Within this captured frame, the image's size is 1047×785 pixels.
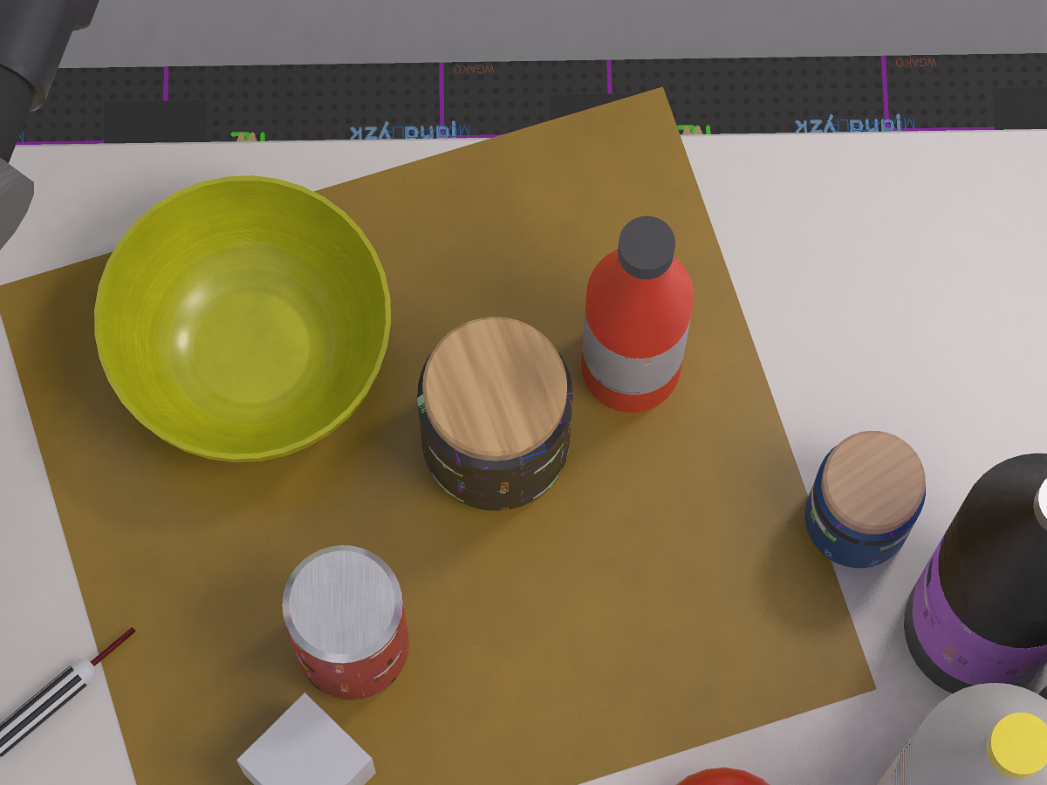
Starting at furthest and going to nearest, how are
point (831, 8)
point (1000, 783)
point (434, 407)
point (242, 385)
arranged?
point (831, 8) > point (242, 385) > point (434, 407) > point (1000, 783)

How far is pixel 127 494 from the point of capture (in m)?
1.875

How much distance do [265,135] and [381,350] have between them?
806 millimetres

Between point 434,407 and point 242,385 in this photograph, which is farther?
point 242,385

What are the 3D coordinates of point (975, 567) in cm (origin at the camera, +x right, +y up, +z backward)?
(23.2, -9.0, -162.2)

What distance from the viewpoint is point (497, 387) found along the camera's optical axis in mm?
1766

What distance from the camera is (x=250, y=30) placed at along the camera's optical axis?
2.545 meters

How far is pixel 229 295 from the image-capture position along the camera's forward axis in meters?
1.904

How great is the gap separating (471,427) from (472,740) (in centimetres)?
19.8

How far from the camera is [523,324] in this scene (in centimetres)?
177.7

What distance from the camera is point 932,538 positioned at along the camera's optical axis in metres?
1.871

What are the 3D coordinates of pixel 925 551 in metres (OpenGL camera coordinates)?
(0.237, -0.094, -1.869)

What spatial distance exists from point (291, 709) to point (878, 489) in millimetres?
353

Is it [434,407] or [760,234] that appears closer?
[434,407]

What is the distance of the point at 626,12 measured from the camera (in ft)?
8.280

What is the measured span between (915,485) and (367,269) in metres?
0.346

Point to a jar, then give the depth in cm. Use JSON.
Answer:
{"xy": [865, 499], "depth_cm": 177.8}

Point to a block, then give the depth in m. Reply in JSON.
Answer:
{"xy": [306, 751], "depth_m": 1.780}

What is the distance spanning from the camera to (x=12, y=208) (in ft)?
5.653
